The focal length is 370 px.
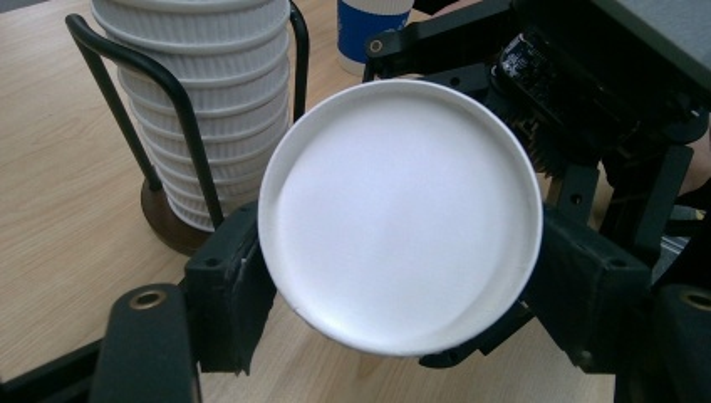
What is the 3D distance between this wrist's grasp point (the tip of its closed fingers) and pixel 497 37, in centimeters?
8.0

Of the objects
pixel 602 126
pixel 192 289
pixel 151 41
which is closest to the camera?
pixel 192 289

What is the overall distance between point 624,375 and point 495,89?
92 mm

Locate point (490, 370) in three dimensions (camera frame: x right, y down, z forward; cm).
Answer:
(7.6, 9.5, 20.5)

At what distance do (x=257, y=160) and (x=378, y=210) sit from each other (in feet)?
0.43

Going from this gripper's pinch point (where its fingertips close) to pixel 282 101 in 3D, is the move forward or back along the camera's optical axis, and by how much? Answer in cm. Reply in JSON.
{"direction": "forward", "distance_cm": 7.3}

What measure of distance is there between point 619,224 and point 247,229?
11.8 cm

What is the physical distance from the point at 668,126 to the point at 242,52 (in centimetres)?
14.7

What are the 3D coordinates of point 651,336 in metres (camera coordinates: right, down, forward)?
(0.051, 0.023, 0.062)

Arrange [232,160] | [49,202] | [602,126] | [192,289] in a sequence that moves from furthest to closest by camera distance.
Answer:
[49,202] > [232,160] > [602,126] > [192,289]

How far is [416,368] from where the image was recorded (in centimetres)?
20.1

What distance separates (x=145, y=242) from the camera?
0.741ft

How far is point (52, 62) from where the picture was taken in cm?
32.2

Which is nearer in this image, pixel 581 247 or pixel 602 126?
pixel 581 247

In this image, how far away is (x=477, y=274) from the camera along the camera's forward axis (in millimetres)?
74

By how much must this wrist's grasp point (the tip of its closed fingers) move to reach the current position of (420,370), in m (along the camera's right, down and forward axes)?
(0.026, 0.086, 0.087)

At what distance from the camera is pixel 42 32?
348 millimetres

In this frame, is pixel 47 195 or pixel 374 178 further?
pixel 47 195

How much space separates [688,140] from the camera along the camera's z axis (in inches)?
4.14

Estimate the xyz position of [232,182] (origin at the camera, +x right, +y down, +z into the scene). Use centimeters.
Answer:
(-6.5, -1.0, 19.1)

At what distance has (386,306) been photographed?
7.4cm

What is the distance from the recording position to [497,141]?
0.07m

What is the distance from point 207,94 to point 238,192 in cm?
6.3

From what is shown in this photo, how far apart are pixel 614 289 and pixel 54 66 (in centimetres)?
42.7

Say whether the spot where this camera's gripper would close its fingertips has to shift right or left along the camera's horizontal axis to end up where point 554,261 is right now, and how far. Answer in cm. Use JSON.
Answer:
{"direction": "right", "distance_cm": 3.4}

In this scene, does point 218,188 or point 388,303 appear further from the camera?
point 218,188

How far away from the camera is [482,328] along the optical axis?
0.07 m
